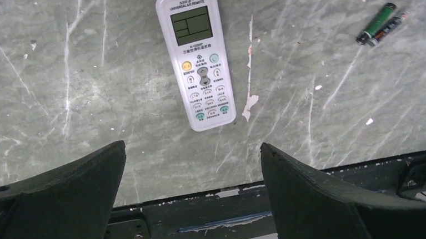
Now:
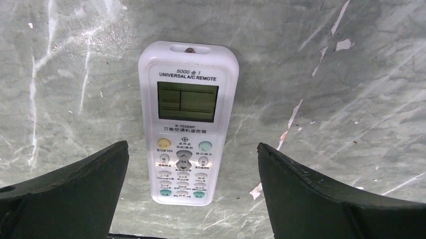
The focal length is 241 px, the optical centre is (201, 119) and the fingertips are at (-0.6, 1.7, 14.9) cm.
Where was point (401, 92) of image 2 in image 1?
out of view
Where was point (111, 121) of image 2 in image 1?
[126, 67]
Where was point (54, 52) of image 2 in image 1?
[81, 15]
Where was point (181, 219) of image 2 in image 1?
[196, 163]
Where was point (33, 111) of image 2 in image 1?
[66, 73]
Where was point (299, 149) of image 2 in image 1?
[264, 59]
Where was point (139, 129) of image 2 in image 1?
[147, 70]
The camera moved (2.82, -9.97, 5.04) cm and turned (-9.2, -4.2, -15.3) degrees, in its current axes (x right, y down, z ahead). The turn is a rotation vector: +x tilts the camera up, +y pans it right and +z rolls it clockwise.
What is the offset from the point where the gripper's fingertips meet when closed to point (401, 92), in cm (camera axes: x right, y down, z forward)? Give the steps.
Match in image 1: out of view, so can't triangulate
Estimated depth: about 14.3 cm
Right of the camera: about 12.1 cm
Down from the camera: about -1.6 cm
From the fingertips = (right, down, depth) - fingertips = (12.1, -1.6, 14.3) - (-0.6, 1.7, 14.9) = (12.7, -3.3, -0.6) cm
Would the fingertips close on that exact spot? no
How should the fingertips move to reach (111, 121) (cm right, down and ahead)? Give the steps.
Match in image 1: (126, 67)
Lens distortion: small
With the camera's turn undone = (126, 67) rotated by (9.2, 4.2, 15.3) degrees = (163, 10)
Disparity in y = 10 - 121 = -111 px
Pixels from centre = 10 - 119 = -109 px
Depth = (focal length * move down - pixels from centre * move ahead) / disparity = (241 * (-9.97) - (-109) * 5.04) / (-111) = (-2402.77 - (-549.36)) / (-111) = -1853.41 / (-111) = 16.7 cm
Right of the camera = (x - centre x) * depth / focal length = (111 - 201) * 16.7 / 241 = -6.2 cm
Down from the camera = (y - centre y) * depth / focal length = (121 - 119) * 16.7 / 241 = 0.1 cm
From the fingertips = (right, down, depth) - fingertips = (-6.2, 0.1, 16.7) - (-0.6, 1.7, 14.9) = (-5.6, -1.6, 1.8) cm
Would the fingertips close on that exact spot? no
